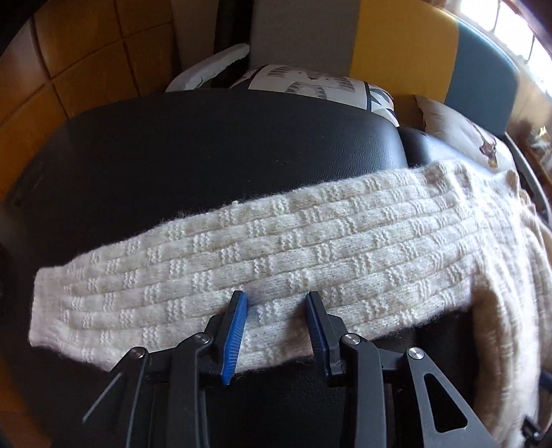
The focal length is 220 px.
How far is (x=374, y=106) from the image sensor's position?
47.5 centimetres

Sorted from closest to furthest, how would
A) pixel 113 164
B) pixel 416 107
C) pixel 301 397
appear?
pixel 301 397 < pixel 113 164 < pixel 416 107

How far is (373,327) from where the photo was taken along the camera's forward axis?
0.12 metres

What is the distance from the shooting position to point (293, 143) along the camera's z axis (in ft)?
0.74

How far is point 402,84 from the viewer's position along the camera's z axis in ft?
1.87

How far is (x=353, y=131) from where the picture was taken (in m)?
0.25

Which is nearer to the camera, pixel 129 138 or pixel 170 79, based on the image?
pixel 129 138

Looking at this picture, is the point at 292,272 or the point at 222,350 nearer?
the point at 222,350

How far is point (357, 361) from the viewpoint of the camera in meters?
0.06

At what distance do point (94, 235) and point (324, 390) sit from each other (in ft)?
0.78

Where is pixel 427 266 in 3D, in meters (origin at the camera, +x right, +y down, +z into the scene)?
(0.112, 0.029, 0.133)

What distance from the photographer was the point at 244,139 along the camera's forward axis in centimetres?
23.2

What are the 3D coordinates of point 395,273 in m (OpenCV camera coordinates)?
(0.082, 0.032, 0.132)

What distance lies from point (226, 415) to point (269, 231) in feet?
0.43

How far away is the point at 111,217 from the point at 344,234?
0.705 feet

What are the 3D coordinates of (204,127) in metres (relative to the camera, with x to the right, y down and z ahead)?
(-0.090, -0.123, 0.249)

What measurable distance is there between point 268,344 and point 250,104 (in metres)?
0.30

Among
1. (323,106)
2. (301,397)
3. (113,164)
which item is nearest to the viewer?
(301,397)

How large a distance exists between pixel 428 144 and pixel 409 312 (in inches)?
9.87

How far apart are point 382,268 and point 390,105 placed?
0.60 meters

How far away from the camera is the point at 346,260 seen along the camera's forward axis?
5.46 inches

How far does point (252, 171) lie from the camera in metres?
0.20

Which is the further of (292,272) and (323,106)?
(323,106)
